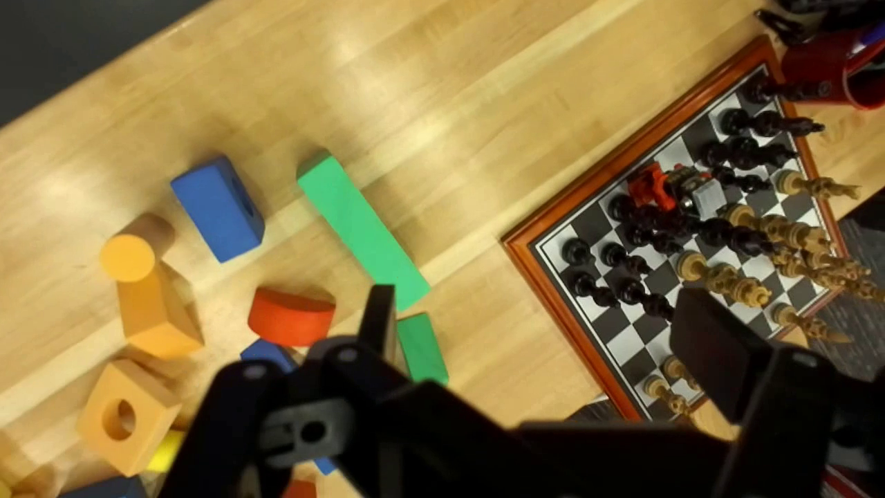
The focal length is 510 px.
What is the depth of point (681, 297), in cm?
15.6
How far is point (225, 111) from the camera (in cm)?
44.7
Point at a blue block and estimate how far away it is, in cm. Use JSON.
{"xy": [210, 191], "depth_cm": 39.1}
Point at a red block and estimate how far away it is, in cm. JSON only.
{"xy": [290, 319], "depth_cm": 47.0}
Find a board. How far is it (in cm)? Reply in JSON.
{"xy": [619, 337], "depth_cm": 60.9}
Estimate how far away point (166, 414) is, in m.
0.444
